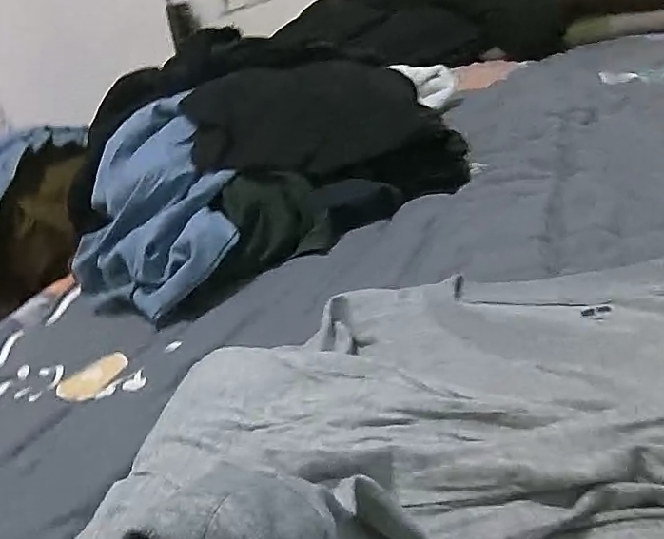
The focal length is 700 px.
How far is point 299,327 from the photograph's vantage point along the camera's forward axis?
1.610 feet

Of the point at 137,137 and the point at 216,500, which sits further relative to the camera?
the point at 137,137

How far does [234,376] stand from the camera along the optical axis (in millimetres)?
406

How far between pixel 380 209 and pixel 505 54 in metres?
0.700

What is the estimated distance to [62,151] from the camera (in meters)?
1.143

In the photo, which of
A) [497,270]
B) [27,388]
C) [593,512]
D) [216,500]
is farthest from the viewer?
[27,388]

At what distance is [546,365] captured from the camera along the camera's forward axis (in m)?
0.358

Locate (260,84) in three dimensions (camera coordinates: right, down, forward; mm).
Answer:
(-68, -188, 698)

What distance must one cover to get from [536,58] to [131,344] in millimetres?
918

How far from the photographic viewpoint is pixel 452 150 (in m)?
0.744

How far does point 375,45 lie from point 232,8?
711mm

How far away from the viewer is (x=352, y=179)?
2.210 ft

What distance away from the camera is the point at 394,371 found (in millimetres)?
374

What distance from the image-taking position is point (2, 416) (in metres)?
0.518

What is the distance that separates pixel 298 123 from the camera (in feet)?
2.218

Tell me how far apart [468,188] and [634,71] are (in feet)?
1.453

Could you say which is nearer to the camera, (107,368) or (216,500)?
(216,500)

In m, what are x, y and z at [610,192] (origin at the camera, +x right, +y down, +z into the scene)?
(0.233, -0.072, 0.565)

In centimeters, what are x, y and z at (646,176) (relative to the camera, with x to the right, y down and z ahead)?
(27.2, -9.0, 57.5)

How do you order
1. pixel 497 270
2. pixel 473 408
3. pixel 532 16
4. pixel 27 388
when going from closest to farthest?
1. pixel 473 408
2. pixel 497 270
3. pixel 27 388
4. pixel 532 16

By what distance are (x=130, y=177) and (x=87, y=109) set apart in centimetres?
160.2

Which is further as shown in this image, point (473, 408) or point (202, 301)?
point (202, 301)

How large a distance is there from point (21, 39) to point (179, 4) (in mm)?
603
